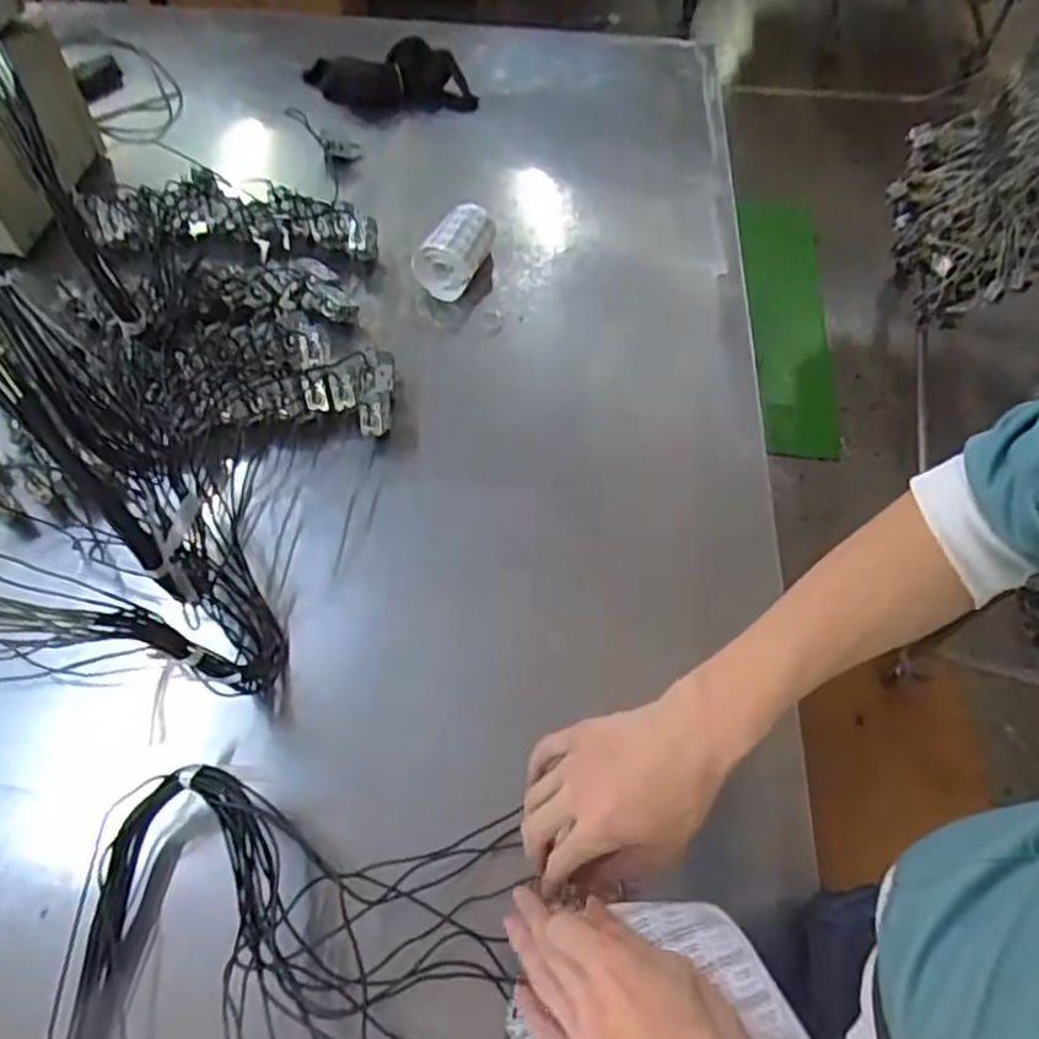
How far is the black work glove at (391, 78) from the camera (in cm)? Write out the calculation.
Edges: (302, 78), (463, 74)
Physical size ~ 24.1 cm
Size in the image = sqrt((463 - 302)**2 + (78 - 74)**2) = 161 px
Focal length ~ 720 px
Distance from the camera = focal length * physical size / size in the image = 720 * 24.1 / 161 = 107.8 cm
